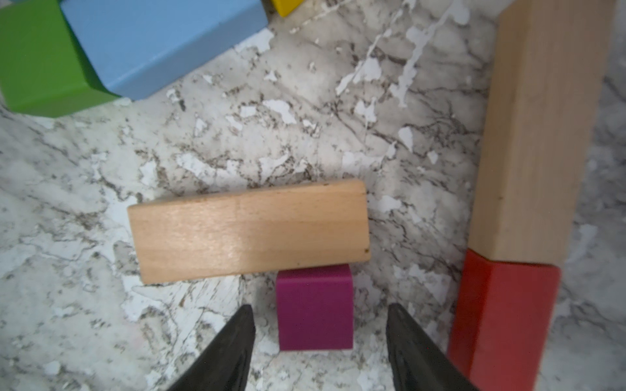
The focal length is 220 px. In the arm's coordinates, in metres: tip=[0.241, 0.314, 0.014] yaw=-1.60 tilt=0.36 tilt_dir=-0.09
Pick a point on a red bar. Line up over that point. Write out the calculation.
Red bar: pixel (501, 317)
Spot straight below the gripper: (315, 319)
Offset right in the picture ~ 0.074 m
Offset up in the picture ~ 0.005 m
Picture right, in the arm's axes = (cos(yaw), sin(yaw)) = (cos(-1.60), sin(-1.60)) = (-0.029, -1.000)
Picture up, in the arm's axes = (-sin(yaw), cos(yaw)) = (1.000, -0.029)
Move = offset right * picture right + offset up * picture up = 0.074 * (-0.029, -1.000) + 0.005 * (1.000, -0.029) = (0.003, -0.074) m
Target = tip + move = (0.241, 0.314) + (0.003, -0.074) = (0.244, 0.240) m
Length of the move = sqrt(0.003**2 + (-0.074)**2) = 0.074 m
Already lined up (within 0.02 m)? 0.074 >= 0.02, so no
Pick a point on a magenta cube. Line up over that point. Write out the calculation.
Magenta cube: pixel (315, 325)
Spot straight below the gripper: (315, 319)
Offset right in the picture ~ 0.000 m
Offset up in the picture ~ 0.002 m
Picture right, in the arm's axes = (cos(yaw), sin(yaw)) = (cos(-1.60), sin(-1.60)) = (-0.029, -1.000)
Picture up, in the arm's axes = (-sin(yaw), cos(yaw)) = (1.000, -0.029)
Move = offset right * picture right + offset up * picture up = 0.000 * (-0.029, -1.000) + 0.002 * (1.000, -0.029) = (0.002, 0.000) m
Target = tip + move = (0.241, 0.314) + (0.002, 0.000) = (0.243, 0.314) m
Length of the move = sqrt(0.002**2 + 0.000**2) = 0.002 m
Already lined up (within 0.02 m)? 0.002 < 0.02, so yes
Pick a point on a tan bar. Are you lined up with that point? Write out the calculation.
Tan bar: pixel (249, 230)
Spot straight below the gripper: (315, 319)
Offset right in the picture ~ -0.025 m
Offset up in the picture ~ 0.038 m
Picture right, in the arm's axes = (cos(yaw), sin(yaw)) = (cos(-1.60), sin(-1.60)) = (-0.029, -1.000)
Picture up, in the arm's axes = (-sin(yaw), cos(yaw)) = (1.000, -0.029)
Move = offset right * picture right + offset up * picture up = -0.025 * (-0.029, -1.000) + 0.038 * (1.000, -0.029) = (0.039, 0.024) m
Target = tip + move = (0.241, 0.314) + (0.039, 0.024) = (0.280, 0.338) m
Length of the move = sqrt(0.039**2 + 0.024**2) = 0.046 m
Lined up (within 0.02 m)? 0.046 >= 0.02, so no
